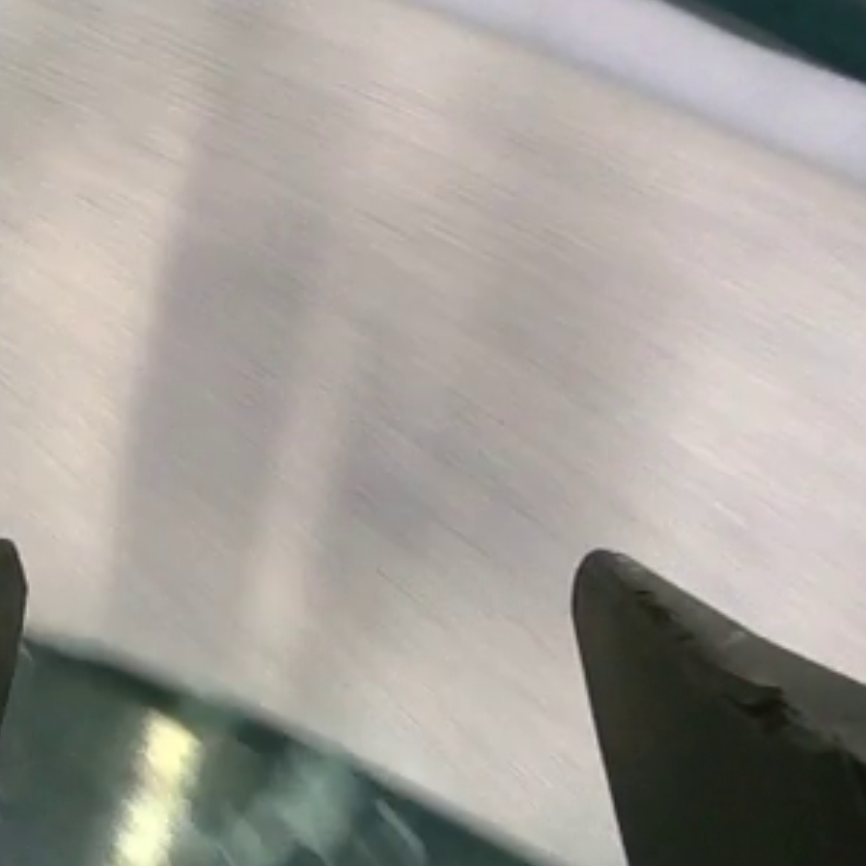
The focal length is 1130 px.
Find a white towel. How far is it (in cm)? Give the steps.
Position in the image: (302, 305)
Edge pixels: (438, 800), (702, 120)
Size in pixels = √((702 − 438)² + (800 − 120)²) = 729 px
Actual size ≈ 12.2 cm
Distance from the camera = focal length × actual size ÷ size in pixels = 1130 × 12.2 ÷ 729 = 18.9 cm
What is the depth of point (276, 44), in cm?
19.0
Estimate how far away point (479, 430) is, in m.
0.19
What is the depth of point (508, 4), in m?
0.19
